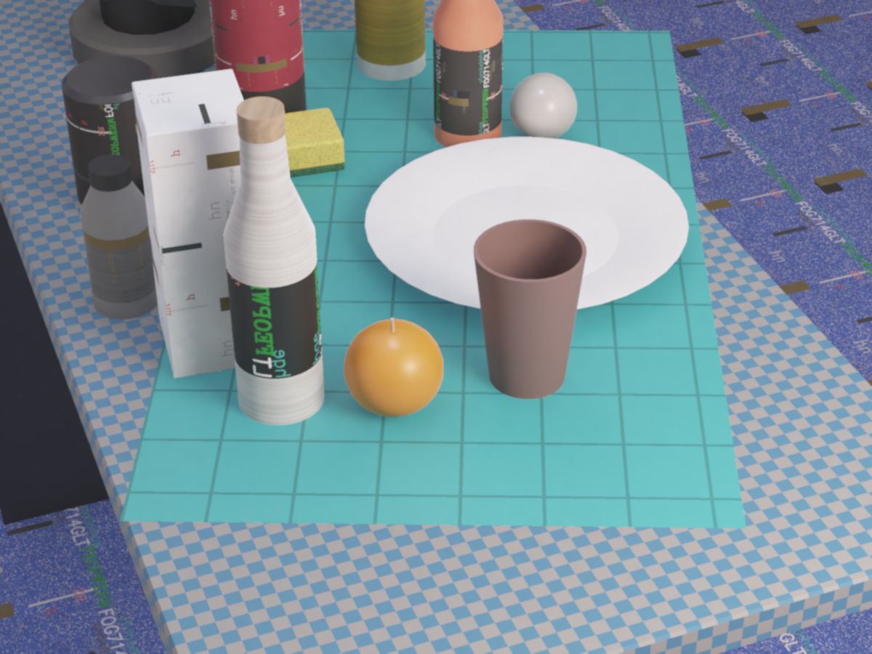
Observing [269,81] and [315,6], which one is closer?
[269,81]

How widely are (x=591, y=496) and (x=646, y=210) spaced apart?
13.12 inches

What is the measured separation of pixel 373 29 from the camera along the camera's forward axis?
1.67 metres

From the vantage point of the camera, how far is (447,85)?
1.56m

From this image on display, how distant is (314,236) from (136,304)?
216mm

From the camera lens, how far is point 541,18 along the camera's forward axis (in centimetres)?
375.5

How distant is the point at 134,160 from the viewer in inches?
58.43

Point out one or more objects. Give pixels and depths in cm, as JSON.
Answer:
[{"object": "plate", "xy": [522, 183], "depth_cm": 154.1}, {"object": "bottle", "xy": [118, 241], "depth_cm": 136.1}]

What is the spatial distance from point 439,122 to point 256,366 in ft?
1.29

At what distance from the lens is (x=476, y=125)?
157.8 cm

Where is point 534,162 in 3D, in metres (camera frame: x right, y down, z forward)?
(0.081, -0.135, 1.555)

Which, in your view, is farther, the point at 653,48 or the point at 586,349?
the point at 653,48

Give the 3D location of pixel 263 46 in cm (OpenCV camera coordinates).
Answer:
(-14.3, -23.3, 157.3)

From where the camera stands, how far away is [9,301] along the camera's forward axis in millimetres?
2370

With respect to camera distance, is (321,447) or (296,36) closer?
(321,447)

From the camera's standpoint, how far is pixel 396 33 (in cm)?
166.6

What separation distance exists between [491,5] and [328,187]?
199mm

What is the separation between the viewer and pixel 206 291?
1306 millimetres
